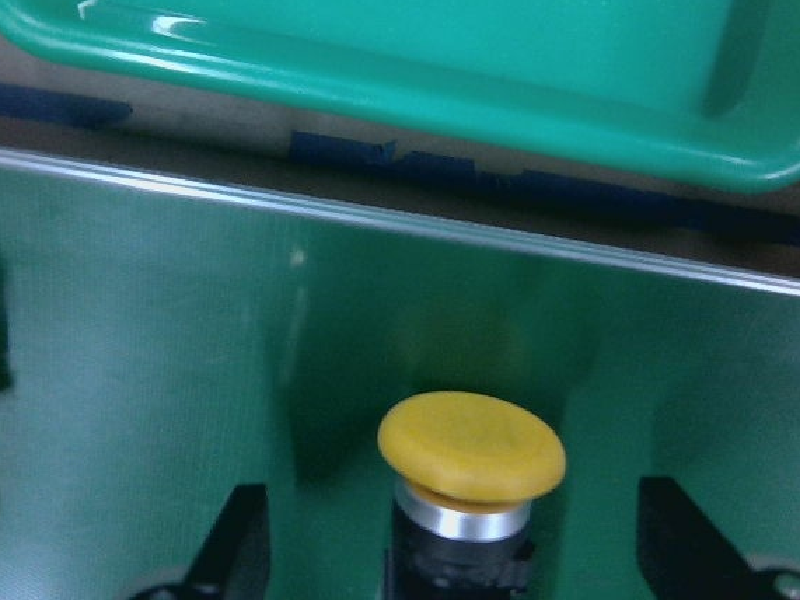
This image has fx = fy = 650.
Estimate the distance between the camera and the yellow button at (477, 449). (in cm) It's 13.4 cm away.
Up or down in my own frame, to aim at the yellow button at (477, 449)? Up, in the image.
